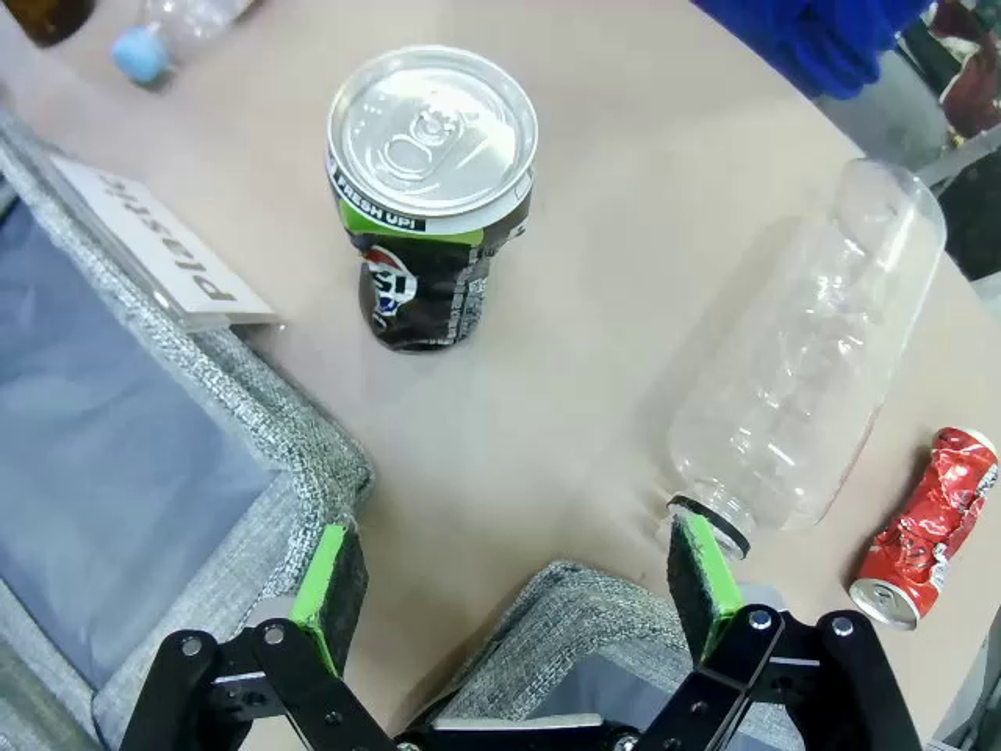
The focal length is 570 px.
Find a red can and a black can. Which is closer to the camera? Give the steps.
Red can: pixel (926, 529), depth ≈ 25.7 cm
Black can: pixel (426, 194), depth ≈ 13.4 cm
Depths: 13.4 < 25.7
Answer: black can
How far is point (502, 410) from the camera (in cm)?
26.1
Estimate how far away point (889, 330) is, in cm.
22.8
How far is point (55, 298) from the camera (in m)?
0.22
